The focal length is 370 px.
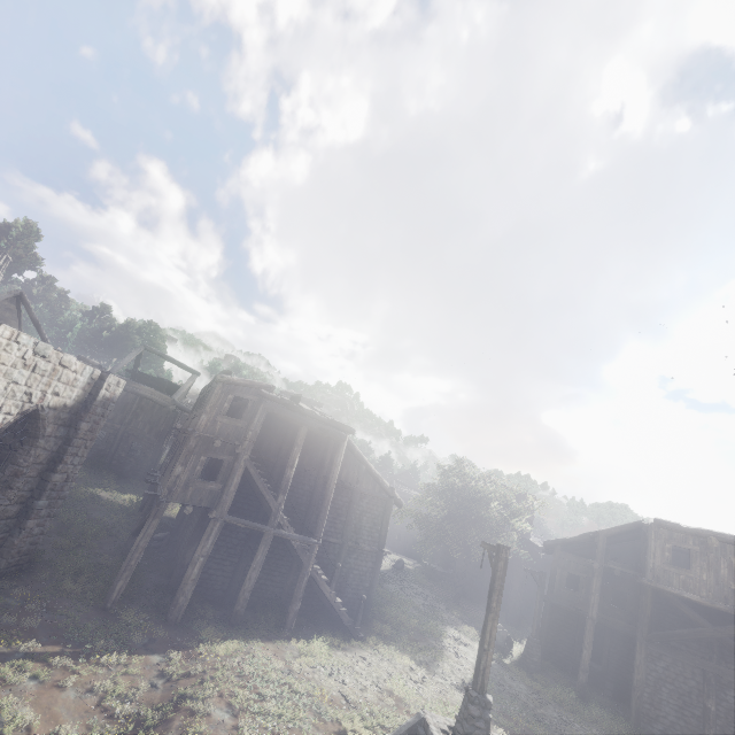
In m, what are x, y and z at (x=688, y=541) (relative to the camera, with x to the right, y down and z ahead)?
(15.60, 8.46, 17.86)

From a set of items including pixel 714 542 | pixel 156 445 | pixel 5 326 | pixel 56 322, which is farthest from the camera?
pixel 56 322

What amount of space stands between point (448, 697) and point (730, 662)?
44.9 ft

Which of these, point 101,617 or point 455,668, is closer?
point 101,617

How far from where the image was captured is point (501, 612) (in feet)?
108

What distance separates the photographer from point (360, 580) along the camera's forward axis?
2030 centimetres

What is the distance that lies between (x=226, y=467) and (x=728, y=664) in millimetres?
24537

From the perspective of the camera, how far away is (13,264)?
49781mm

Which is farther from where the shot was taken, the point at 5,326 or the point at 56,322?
the point at 56,322

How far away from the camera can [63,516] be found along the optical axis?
17.7 meters

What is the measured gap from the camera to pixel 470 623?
2514 cm

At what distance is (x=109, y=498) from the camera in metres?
21.3

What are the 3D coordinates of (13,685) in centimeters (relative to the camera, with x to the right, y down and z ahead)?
(-877, 786, 909)

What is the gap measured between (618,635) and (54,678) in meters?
28.2

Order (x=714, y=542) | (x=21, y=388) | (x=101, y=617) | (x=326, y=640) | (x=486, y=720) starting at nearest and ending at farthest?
(x=486, y=720) < (x=21, y=388) < (x=101, y=617) < (x=326, y=640) < (x=714, y=542)

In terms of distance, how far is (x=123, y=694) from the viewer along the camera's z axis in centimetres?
1014

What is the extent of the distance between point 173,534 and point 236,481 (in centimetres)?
825

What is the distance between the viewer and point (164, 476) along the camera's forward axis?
17.5 m

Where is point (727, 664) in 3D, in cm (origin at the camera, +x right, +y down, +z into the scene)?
(1653, 1363, 1688)

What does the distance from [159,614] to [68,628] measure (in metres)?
3.14

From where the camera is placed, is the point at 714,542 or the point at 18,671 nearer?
the point at 18,671

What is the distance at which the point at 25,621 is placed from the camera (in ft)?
36.1

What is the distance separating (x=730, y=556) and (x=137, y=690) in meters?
24.0
